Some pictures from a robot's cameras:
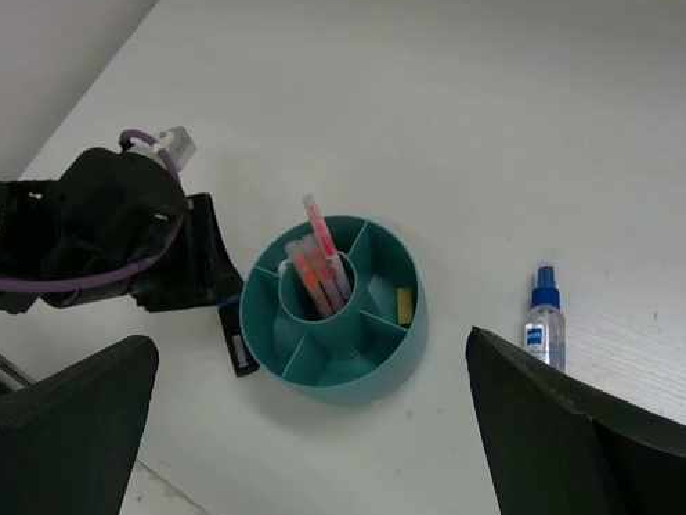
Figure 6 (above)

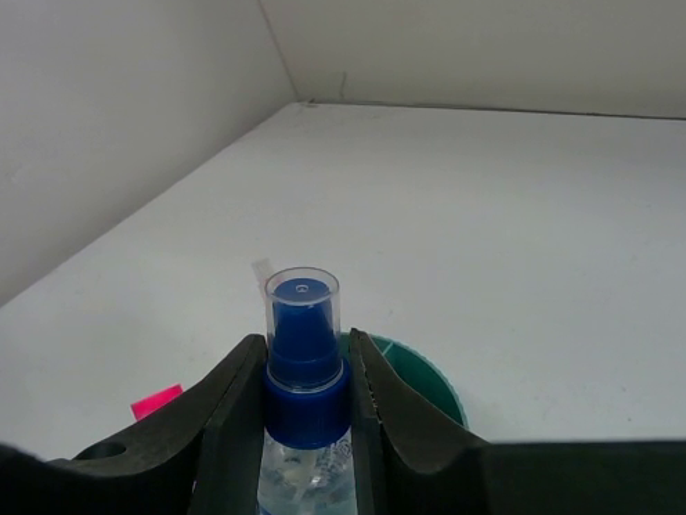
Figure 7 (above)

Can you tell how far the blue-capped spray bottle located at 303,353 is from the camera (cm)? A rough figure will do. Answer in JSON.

{"value_cm": 12}

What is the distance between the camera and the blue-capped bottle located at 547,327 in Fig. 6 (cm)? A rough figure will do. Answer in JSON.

{"value_cm": 44}

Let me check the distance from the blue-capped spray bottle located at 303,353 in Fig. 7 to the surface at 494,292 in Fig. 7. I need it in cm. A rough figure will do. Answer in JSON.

{"value_cm": 32}

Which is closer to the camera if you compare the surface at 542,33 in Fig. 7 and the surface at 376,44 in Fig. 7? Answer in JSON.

{"value": "surface at 542,33 in Fig. 7"}

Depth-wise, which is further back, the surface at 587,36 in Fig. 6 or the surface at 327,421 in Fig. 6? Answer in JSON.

{"value": "surface at 587,36 in Fig. 6"}

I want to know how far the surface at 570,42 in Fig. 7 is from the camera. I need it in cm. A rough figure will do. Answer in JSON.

{"value_cm": 58}

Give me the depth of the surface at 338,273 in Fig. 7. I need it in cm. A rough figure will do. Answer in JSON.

{"value_cm": 50}

